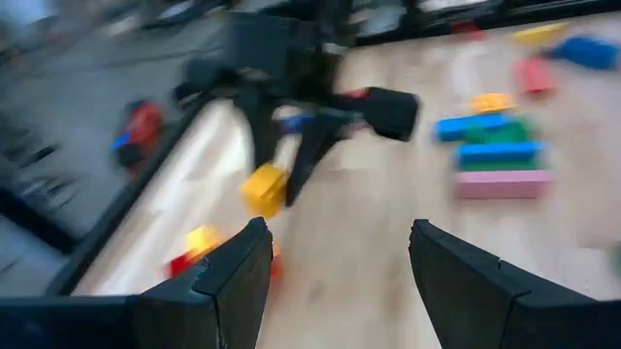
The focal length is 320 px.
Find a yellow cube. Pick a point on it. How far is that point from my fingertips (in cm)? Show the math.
Where the fingertips would meet: pixel (342, 232), depth ≈ 11.0 cm
Yellow cube: pixel (204, 238), depth ≈ 31.6 cm
Forward = object depth − fingertip depth = 31.6 − 11.0 = 20.6 cm
Right of the fingertips ≈ -12.0 cm
Down from the fingertips ≈ 4.3 cm
Straight-line distance = √(forward² + right² + down²) = √(20.6² + (-12.0)² + 4.3²) = 24.2 cm
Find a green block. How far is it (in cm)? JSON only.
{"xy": [520, 165], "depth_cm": 30.8}
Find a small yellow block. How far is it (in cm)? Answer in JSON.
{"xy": [534, 37], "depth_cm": 47.3}
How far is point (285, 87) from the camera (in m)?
0.237
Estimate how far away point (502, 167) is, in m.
0.314
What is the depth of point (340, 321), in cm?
26.1
